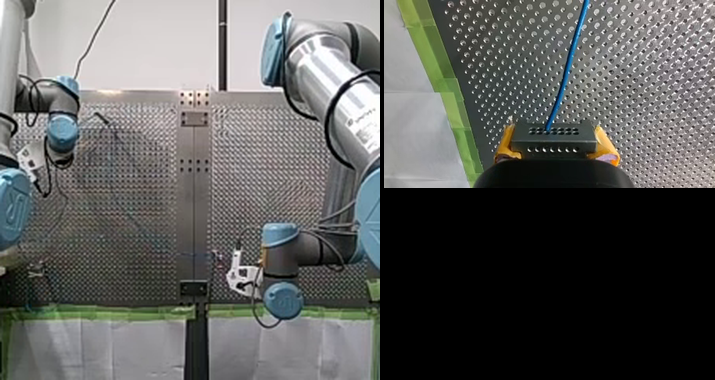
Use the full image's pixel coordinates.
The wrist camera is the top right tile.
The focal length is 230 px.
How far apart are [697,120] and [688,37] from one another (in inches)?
6.37

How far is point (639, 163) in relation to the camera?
0.502 meters

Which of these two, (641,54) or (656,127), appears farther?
(656,127)

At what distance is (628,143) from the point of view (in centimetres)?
47.6

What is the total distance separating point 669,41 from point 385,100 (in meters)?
0.524

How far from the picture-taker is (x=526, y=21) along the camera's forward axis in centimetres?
36.9

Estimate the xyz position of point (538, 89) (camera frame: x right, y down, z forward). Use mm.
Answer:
(-22, -20, 426)

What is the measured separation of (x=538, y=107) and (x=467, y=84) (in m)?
0.136

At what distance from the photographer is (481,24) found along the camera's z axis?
375mm

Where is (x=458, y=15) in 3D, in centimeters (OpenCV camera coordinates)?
(-14.4, -13.2, 37.1)

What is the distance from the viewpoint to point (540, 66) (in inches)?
15.93

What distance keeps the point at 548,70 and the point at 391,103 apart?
31.9 centimetres

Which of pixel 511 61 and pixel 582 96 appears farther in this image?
pixel 582 96

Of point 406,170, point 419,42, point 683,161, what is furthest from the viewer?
point 406,170

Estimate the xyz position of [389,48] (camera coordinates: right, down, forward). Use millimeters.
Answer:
(-276, -90, 404)

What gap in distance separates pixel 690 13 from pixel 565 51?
0.195 meters

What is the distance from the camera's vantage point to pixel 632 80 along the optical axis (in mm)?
410

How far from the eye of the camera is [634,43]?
0.378 m

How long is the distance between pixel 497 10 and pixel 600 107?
0.795 feet

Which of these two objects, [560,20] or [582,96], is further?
[582,96]

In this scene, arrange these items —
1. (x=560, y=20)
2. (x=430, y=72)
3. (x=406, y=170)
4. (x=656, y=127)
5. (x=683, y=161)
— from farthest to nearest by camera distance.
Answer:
1. (x=406, y=170)
2. (x=683, y=161)
3. (x=656, y=127)
4. (x=430, y=72)
5. (x=560, y=20)

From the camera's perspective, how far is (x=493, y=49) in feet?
1.292

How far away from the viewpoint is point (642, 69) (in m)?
0.398
